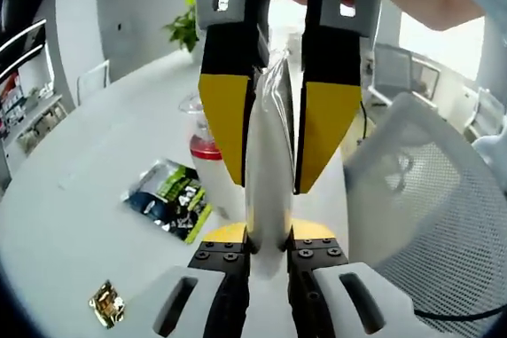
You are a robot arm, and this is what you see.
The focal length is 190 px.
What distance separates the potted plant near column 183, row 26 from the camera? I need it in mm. 741
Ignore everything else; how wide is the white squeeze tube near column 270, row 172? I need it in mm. 17
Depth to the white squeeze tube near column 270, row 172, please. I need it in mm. 66
